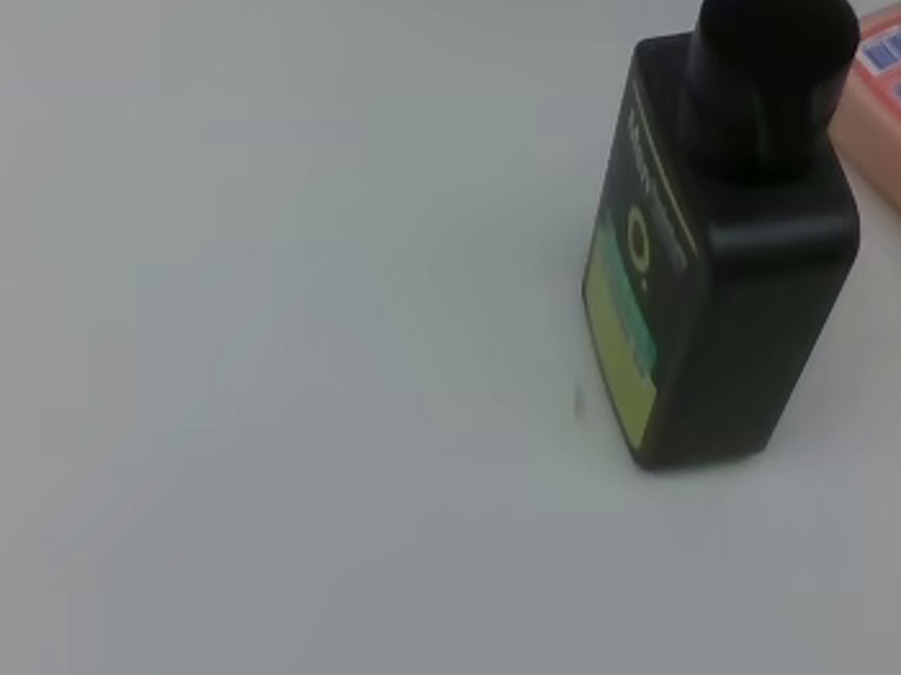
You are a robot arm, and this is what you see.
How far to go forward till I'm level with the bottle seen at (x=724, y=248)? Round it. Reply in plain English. Projected onto the approach axis, the distance from the fingertips to the bottle seen at (x=724, y=248) comes to 8 inches.
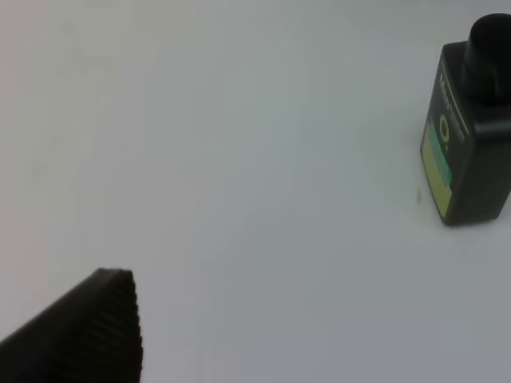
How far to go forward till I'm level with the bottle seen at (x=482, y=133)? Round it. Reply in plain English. Projected onto the approach axis, the distance from the fingertips to the bottle seen at (x=482, y=133) comes to 8 inches.
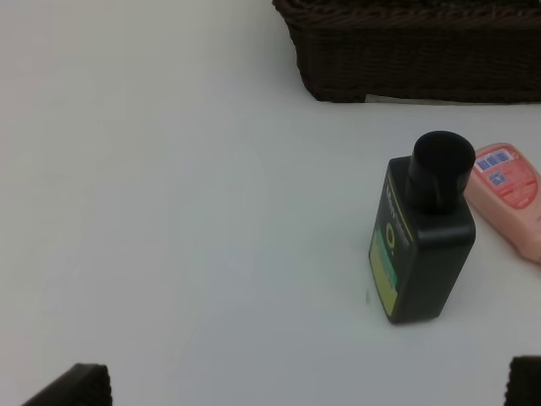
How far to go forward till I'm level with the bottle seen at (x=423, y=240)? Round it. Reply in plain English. Projected onto the approach axis, the distance from the fingertips to the bottle seen at (x=423, y=240) comes to 8 inches.
